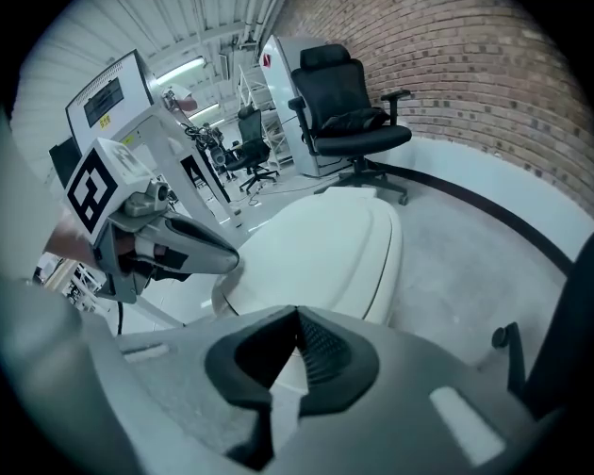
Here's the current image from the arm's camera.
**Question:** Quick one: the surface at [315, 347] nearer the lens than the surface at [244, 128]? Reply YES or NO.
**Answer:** YES

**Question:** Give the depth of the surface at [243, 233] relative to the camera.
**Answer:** 111 centimeters

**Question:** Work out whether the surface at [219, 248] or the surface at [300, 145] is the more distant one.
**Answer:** The surface at [300, 145]

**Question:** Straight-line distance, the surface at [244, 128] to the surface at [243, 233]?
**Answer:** 166 centimeters

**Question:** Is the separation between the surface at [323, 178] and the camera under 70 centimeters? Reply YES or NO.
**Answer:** NO

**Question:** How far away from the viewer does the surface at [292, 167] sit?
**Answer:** 225 centimeters

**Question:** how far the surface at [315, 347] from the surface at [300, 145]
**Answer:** 166 centimeters

